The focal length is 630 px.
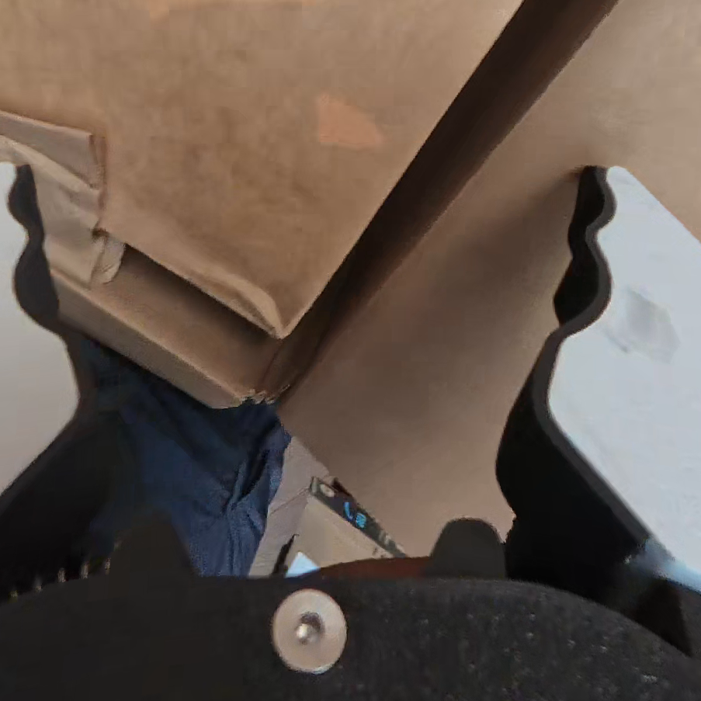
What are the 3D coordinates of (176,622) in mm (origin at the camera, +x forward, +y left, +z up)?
(56, 14, -21)

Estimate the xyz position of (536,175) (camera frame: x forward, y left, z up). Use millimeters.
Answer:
(138, -42, 40)

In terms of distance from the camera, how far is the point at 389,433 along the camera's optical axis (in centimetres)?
19.8

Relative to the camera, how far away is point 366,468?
20.9 cm

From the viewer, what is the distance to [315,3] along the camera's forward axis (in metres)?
0.131

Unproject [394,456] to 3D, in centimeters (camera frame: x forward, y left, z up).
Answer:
(20.2, -1.2, -2.9)

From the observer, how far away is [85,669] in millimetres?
53

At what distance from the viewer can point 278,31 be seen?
13.8 cm

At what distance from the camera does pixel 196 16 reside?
14.0cm

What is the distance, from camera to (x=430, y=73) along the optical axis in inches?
5.22

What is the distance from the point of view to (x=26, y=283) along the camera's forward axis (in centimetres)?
8.9

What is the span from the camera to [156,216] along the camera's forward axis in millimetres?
184
